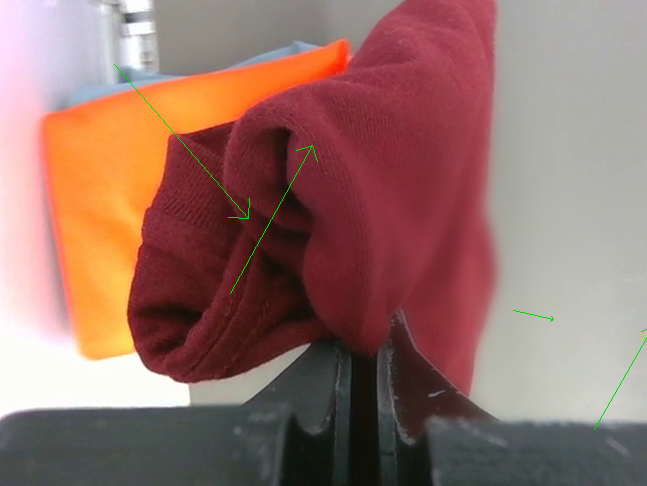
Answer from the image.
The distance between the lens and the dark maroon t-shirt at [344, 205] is 10 cm.
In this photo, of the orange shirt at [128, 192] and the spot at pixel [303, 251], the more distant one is the orange shirt at [128, 192].
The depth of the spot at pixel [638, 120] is 36 cm.
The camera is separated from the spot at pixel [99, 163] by 36 cm.
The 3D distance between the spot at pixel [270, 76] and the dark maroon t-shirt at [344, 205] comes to 25 cm.
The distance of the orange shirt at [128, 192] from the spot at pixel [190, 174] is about 25 cm.
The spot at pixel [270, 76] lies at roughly 33 cm from the camera.
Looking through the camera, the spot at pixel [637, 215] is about 36 cm away.
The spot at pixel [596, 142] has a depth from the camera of 36 cm.
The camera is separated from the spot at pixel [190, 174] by 13 cm.
